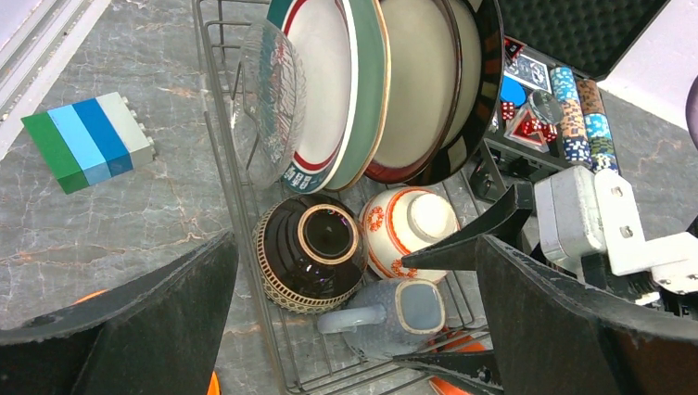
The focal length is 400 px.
camera depth of point (64, 105):
388 mm
depth to point (135, 169):
385 mm
point (380, 362) depth (from camera):
389 mm
point (285, 286) depth from viewpoint:
329 mm
viewer distance to point (517, 350):
108 mm
straight-line distance point (17, 87) to point (64, 105):
52 mm
point (135, 169) to point (209, 165) straight line:
67 mm
point (17, 87) z-depth:
394 mm
